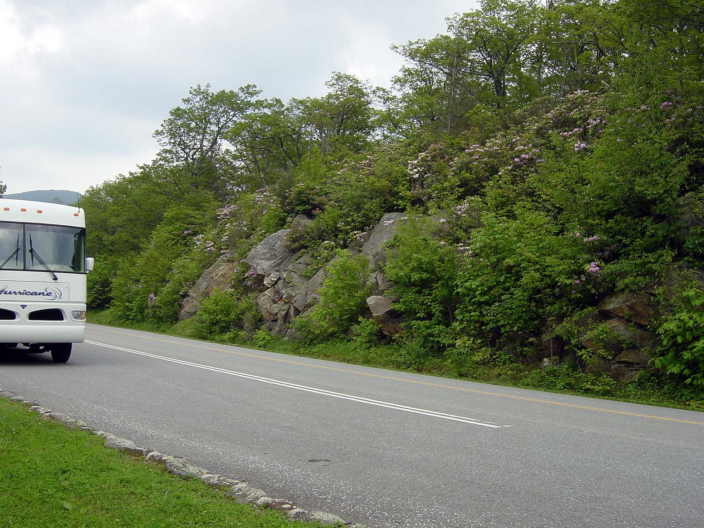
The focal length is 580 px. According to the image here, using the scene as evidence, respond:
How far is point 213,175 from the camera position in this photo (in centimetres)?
4712

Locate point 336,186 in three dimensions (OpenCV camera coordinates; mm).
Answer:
(-678, -3447, 25875)

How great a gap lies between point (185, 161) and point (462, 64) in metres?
25.3

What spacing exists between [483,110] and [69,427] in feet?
74.0

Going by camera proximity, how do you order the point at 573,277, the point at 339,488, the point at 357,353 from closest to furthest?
the point at 339,488 < the point at 573,277 < the point at 357,353

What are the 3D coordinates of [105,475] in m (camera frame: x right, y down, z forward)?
(-2.17, 1.86, 5.11)

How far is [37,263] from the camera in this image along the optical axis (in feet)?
41.7

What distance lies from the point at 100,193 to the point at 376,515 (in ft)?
170

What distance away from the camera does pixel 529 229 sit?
1543cm

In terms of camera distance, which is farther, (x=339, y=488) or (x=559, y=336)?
(x=559, y=336)

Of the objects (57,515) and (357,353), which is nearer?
(57,515)

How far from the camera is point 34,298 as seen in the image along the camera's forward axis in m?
12.5

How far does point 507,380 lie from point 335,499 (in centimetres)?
946

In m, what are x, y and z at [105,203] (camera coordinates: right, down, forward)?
(-21.26, -5.18, 49.97)

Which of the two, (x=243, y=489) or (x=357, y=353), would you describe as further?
(x=357, y=353)

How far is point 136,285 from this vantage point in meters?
35.2

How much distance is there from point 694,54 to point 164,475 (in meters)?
17.0

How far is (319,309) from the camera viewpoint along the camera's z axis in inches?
773

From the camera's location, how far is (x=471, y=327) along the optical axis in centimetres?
1527

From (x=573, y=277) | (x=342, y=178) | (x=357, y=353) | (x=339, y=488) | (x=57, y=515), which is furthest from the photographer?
(x=342, y=178)

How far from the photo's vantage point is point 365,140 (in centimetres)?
3972

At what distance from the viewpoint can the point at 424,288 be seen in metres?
17.0

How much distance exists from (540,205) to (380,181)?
8.04m
